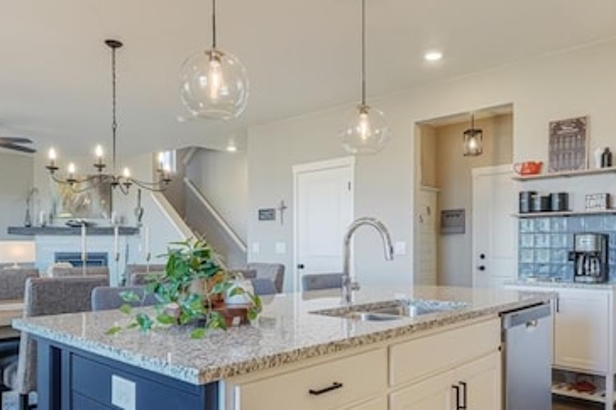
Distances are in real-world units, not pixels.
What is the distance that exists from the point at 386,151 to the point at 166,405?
13.9ft

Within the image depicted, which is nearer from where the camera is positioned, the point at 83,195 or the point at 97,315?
the point at 97,315

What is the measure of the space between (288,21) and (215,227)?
648cm

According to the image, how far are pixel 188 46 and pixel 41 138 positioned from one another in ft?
14.9

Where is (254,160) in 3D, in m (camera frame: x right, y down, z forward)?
(-0.66, -0.55, 6.54)

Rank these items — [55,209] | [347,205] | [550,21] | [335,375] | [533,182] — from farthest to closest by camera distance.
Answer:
[55,209] → [347,205] → [533,182] → [550,21] → [335,375]

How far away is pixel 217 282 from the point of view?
165 cm

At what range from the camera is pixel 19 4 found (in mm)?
3372

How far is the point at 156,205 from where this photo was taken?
8751 millimetres

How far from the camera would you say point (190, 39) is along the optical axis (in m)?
3.92

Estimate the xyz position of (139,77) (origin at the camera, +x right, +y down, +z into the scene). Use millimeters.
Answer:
(-1512, -1142, 4792)

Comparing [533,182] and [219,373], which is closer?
[219,373]

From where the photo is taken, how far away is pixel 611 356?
3.22 metres

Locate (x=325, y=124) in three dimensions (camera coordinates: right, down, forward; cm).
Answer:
(22, -88, 572)

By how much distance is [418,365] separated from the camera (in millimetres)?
1689

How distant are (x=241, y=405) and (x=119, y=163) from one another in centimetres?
910

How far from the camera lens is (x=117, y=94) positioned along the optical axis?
5.35m

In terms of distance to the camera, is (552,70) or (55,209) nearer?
(552,70)

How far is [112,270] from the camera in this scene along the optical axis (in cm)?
914

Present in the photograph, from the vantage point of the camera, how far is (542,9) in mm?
3271

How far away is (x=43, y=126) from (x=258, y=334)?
251 inches

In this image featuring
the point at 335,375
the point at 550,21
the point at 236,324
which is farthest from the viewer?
the point at 550,21

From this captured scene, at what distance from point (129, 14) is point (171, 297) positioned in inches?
99.6
